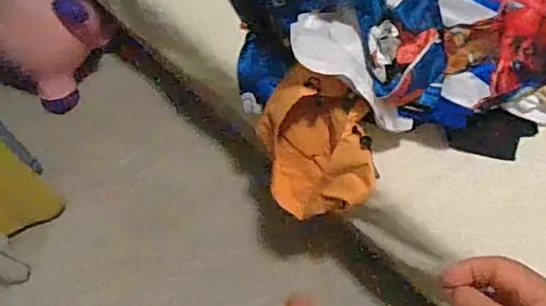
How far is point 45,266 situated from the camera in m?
1.099

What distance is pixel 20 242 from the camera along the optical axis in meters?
1.083

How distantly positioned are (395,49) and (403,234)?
10.40 inches

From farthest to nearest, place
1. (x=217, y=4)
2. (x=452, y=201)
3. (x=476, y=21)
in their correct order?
(x=217, y=4)
(x=452, y=201)
(x=476, y=21)

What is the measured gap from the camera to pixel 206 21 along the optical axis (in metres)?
1.049

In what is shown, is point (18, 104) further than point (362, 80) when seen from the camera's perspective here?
Yes

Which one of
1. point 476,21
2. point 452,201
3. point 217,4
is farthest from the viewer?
point 217,4

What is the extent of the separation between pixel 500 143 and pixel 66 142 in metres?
0.910

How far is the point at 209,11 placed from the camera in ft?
3.450

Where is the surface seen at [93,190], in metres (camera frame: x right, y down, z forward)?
(-0.400, 0.084, 1.199)

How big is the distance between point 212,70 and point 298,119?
349 millimetres

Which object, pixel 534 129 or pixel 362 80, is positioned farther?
pixel 534 129

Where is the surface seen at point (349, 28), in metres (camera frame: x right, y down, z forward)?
(0.097, -0.159, 0.681)

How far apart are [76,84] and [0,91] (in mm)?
160

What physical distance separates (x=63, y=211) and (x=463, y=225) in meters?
0.840

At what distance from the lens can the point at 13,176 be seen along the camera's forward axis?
109.3 cm

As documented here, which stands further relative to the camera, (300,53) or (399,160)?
(399,160)

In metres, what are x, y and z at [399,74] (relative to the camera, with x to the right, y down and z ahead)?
(0.153, -0.095, 0.652)

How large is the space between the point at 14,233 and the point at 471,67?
0.907m

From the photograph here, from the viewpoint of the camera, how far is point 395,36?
643mm

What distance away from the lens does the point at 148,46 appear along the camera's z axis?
1048mm

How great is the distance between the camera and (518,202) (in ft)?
2.263

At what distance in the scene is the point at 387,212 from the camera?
0.754m
